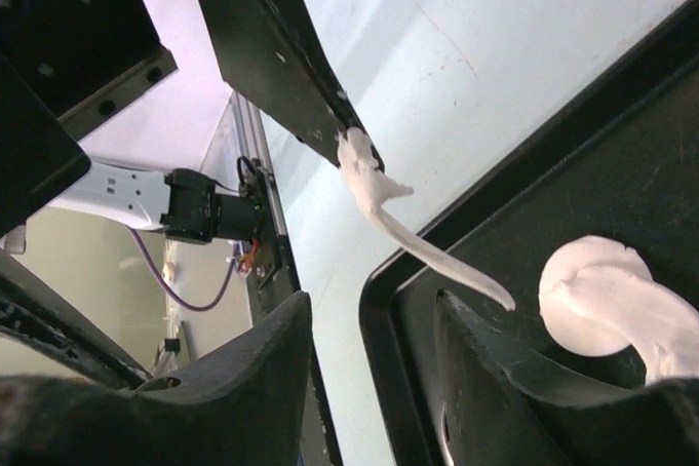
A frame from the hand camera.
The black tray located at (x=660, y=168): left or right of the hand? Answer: right
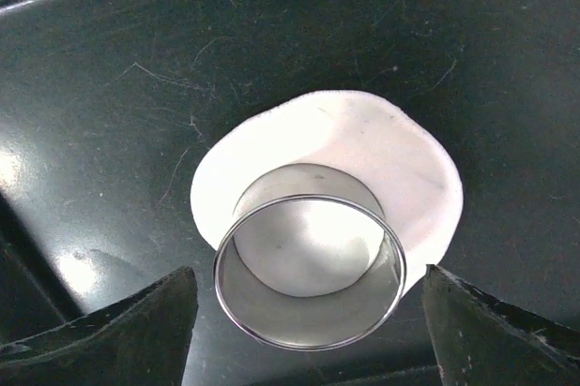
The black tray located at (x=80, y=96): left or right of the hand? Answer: left
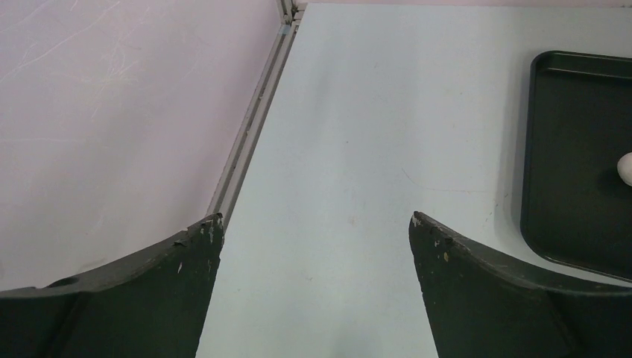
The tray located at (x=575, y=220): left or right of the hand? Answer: right
